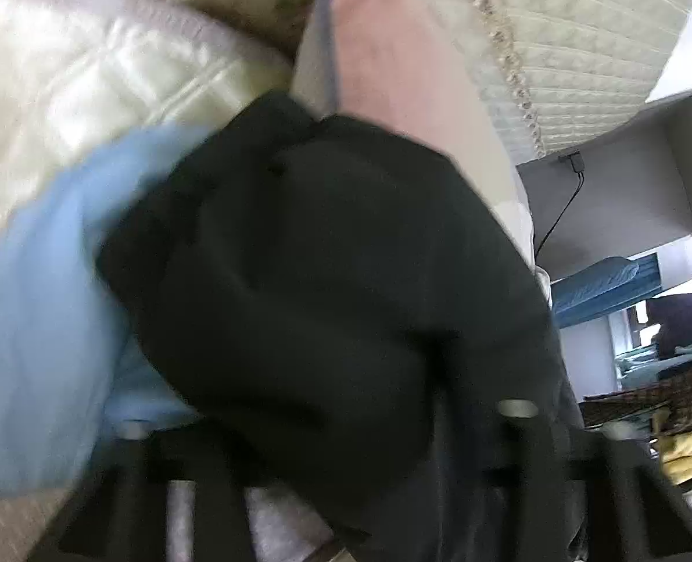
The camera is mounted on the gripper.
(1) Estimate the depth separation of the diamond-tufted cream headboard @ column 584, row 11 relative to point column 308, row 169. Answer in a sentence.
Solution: Along the optical axis, the diamond-tufted cream headboard @ column 584, row 11 lies beyond point column 308, row 169 by 11.1 centimetres.
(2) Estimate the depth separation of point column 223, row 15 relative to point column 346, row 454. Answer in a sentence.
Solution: Along the optical axis, point column 223, row 15 lies beyond point column 346, row 454 by 9.5 centimetres.
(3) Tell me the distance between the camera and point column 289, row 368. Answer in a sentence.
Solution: The camera sees point column 289, row 368 at a depth of 8.6 centimetres.
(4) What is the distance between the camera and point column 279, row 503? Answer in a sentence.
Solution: The range from the camera to point column 279, row 503 is 10.0 centimetres.
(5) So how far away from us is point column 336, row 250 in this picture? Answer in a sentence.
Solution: Seen from the camera, point column 336, row 250 lies at a depth of 10.1 centimetres.
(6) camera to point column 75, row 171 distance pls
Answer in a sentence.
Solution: Along the camera's viewing axis, point column 75, row 171 is 9.4 centimetres out.
